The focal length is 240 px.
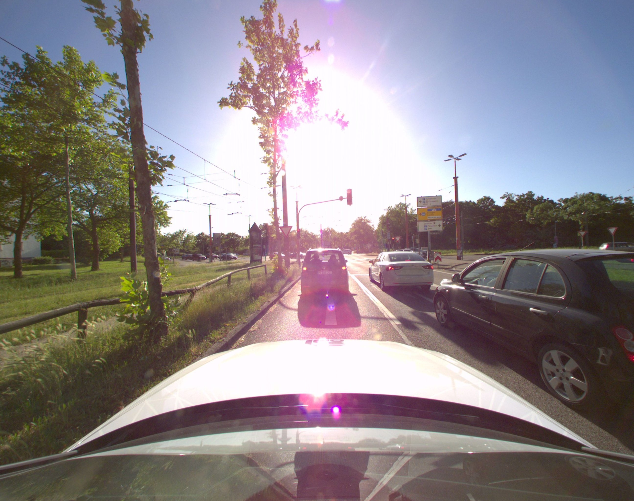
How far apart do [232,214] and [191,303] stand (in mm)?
19223

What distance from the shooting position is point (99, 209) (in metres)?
24.2

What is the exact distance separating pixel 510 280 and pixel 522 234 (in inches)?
2906

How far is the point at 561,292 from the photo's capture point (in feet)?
8.12

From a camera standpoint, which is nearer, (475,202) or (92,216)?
(92,216)

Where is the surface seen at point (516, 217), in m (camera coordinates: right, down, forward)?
(55.88, -9.01, 67.90)

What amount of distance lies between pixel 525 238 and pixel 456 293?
73.0 metres

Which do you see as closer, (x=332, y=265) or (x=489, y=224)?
(x=332, y=265)

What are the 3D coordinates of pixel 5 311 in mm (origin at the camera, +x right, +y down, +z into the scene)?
(-8350, 1632, 6276)

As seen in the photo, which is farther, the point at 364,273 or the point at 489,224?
the point at 489,224

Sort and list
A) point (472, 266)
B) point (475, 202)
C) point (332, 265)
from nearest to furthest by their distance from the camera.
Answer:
point (472, 266)
point (332, 265)
point (475, 202)

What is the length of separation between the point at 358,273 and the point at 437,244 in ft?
205

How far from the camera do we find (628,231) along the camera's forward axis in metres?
50.7

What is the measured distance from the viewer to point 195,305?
4.85m

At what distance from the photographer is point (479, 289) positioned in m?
3.69

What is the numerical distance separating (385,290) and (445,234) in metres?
65.1

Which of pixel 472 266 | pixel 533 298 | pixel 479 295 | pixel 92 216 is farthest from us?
pixel 92 216

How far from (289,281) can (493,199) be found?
243ft

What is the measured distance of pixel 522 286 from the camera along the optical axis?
3.21 metres

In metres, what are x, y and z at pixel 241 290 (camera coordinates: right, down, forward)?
(-2.60, 1.32, 7.68)

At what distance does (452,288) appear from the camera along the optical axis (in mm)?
4391

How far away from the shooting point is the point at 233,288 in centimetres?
755

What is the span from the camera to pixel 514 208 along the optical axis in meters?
60.7
